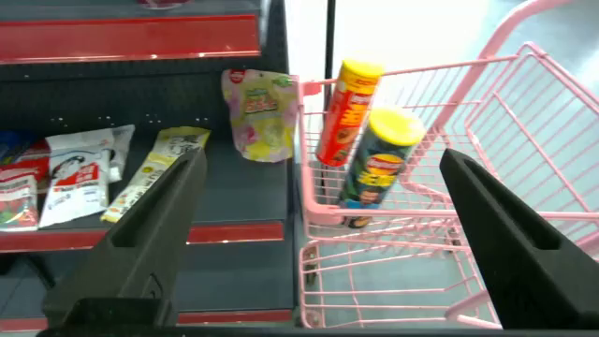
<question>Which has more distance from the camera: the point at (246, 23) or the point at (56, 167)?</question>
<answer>the point at (56, 167)</answer>
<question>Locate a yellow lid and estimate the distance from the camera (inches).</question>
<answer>(362, 68), 17.6 inches</answer>
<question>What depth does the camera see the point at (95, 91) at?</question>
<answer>28.1 inches</answer>
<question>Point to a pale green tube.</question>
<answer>not in frame</answer>
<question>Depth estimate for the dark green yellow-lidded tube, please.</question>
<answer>15.5 inches</answer>
